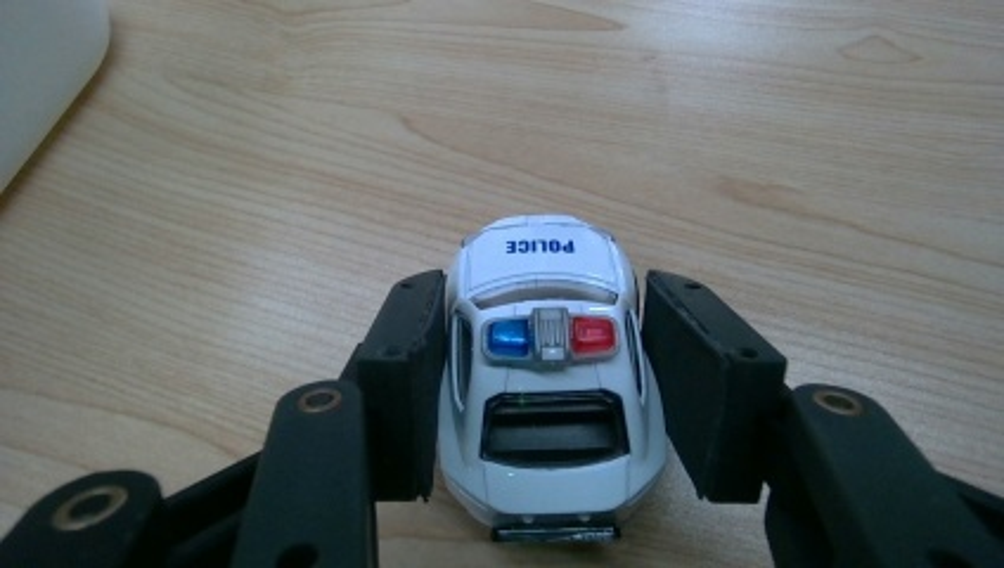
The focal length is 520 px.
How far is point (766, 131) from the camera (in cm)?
14.0
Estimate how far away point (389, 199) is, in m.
0.140
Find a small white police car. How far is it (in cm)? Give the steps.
Location: (552, 429)
Edge pixels: (552, 216), (552, 538)
Size in pixels = 538 - 216 = 322 px
Physical size ~ 5.4 cm
Distance = focal length * physical size / size in pixels = 520 * 5.4 / 322 = 8.7 cm
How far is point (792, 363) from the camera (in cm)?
11.5
